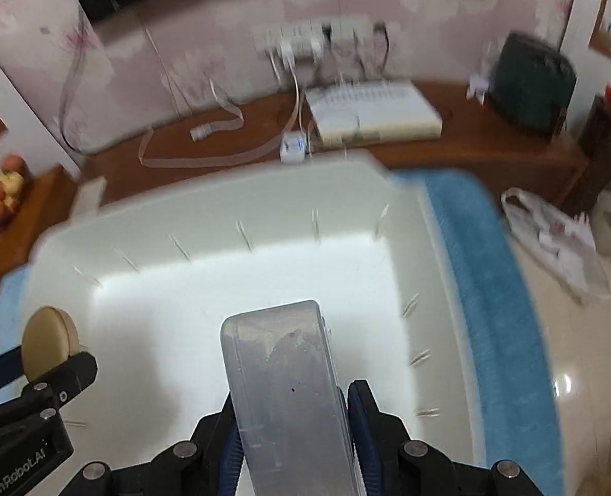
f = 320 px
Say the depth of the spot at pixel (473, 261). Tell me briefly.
Depth: 9.5 inches.
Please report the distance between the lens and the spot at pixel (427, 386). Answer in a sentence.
The spot at pixel (427, 386) sits about 6.8 inches away.
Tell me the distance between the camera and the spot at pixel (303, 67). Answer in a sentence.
The camera is 33.5 inches from the spot at pixel (303, 67).
